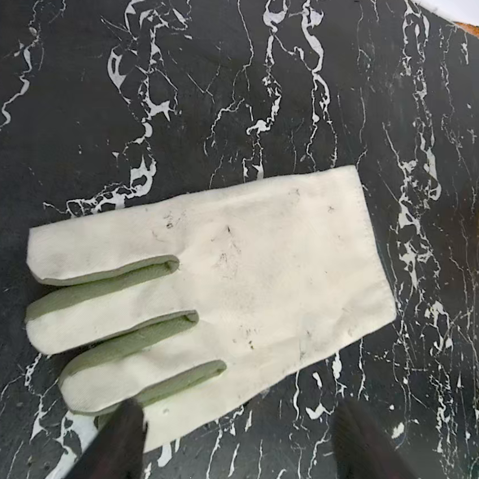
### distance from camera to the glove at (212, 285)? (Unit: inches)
10.0 in

